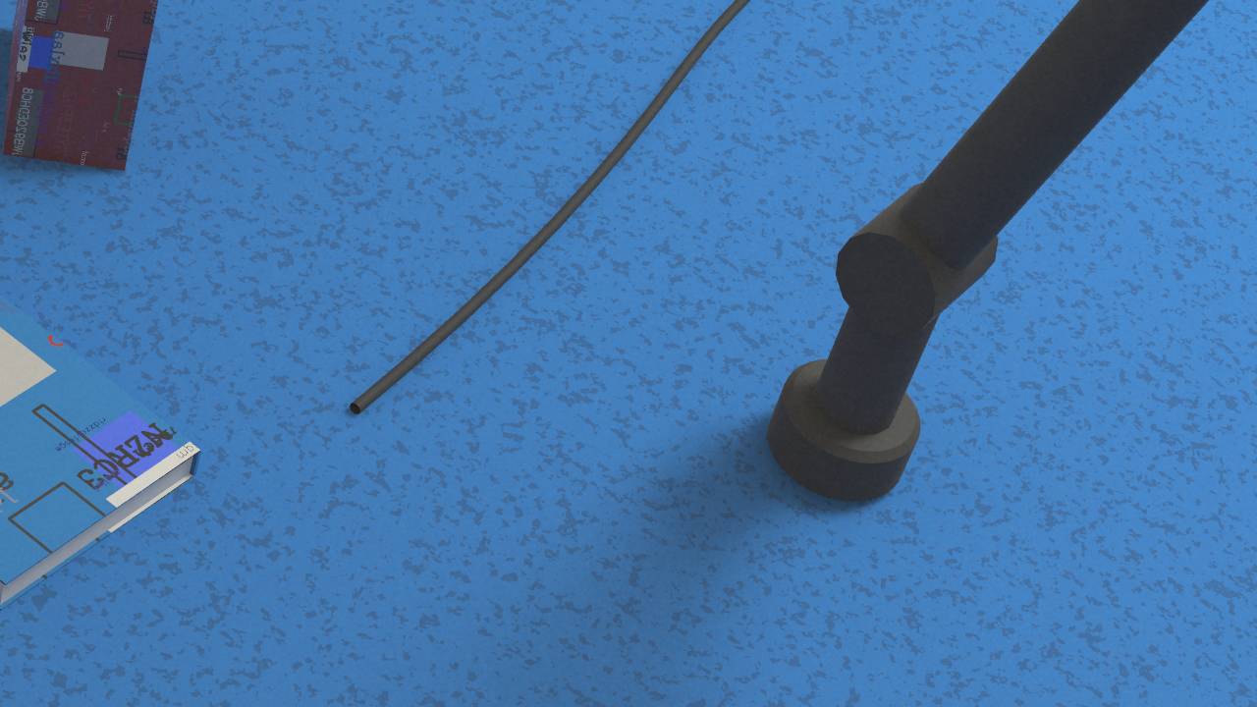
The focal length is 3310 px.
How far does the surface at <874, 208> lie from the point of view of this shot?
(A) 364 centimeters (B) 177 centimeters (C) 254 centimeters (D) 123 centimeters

(B)

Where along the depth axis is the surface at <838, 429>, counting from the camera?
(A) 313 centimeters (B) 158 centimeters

(B)

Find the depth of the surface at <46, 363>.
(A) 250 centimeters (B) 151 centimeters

(B)

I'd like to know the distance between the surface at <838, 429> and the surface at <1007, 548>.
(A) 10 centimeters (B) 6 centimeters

(A)

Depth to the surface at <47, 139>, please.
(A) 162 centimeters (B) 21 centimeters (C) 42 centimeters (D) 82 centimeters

(A)

